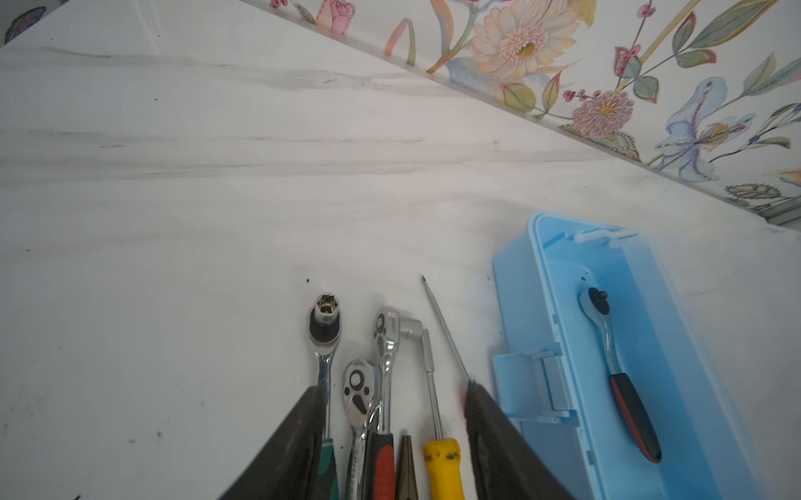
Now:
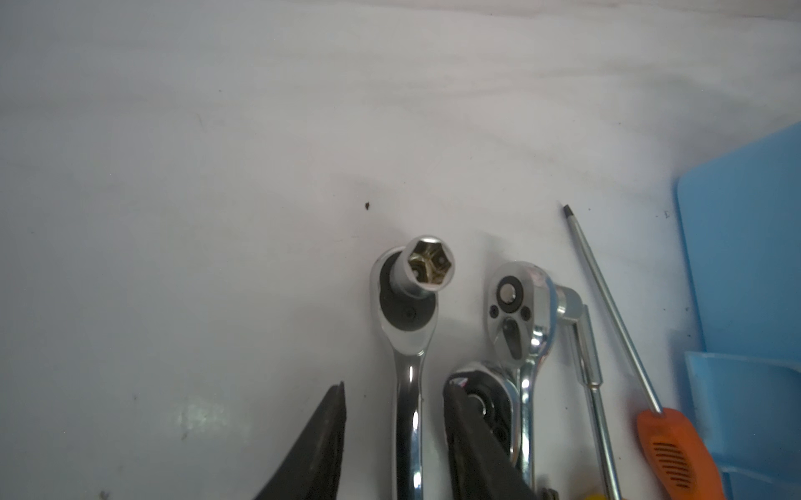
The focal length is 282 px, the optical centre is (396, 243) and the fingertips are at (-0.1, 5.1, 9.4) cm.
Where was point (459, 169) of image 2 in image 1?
[360, 258]
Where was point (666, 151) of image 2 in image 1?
[489, 242]
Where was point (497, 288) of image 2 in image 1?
[376, 321]
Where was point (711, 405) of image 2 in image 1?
[504, 384]
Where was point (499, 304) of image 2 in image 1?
[376, 329]
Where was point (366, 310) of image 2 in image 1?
[304, 336]
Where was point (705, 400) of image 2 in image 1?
[501, 382]
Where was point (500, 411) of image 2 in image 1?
[367, 384]
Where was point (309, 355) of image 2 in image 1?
[272, 362]
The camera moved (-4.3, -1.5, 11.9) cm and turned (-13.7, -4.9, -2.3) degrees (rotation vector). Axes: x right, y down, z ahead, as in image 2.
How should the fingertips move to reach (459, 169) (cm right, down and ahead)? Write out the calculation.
In image 1: (360, 258)
Lens distortion: small
With the camera's turn undone = (360, 258) rotated by (13.7, 4.9, 2.3) degrees = (385, 189)
Shift in x = 385 - 459 = -74 px
Pixels from centre = 385 - 396 = -11 px
Depth = (focal length · move right - pixels from centre · move ahead) / shift = (282 · (-4.3) - (-11) · 11.9) / (-74) = (-1212.6 - (-130.9)) / (-74) = -1081.7 / (-74) = 14.6 cm
Right of the camera ≈ 3.2 cm
Down from the camera ≈ -3.6 cm
From the fingertips = (right, down, depth) - fingertips = (3.2, -3.6, 14.6) - (-0.1, 5.1, 9.4) = (3.3, -8.7, 5.2) cm
Between the fingers? no
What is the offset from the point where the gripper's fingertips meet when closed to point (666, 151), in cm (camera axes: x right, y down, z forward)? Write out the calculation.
In image 1: (489, 242)
Lens distortion: small
With the camera's turn undone = (489, 242) rotated by (13.7, 4.9, 2.3) degrees = (521, 177)
Shift in x = 521 - 666 = -145 px
Pixels from centre = 521 - 396 = 125 px
Depth = (focal length · move right - pixels from centre · move ahead) / shift = (282 · (-4.3) - 125 · 11.9) / (-145) = (-1212.6 - 1487.5) / (-145) = -2700.1 / (-145) = 18.6 cm
Right of the camera ≈ 17.9 cm
Down from the camera ≈ -5.6 cm
From the fingertips = (right, down, depth) - fingertips = (17.9, -5.6, 18.6) - (-0.1, 5.1, 9.4) = (18.0, -10.7, 9.2) cm
Between the fingers? no
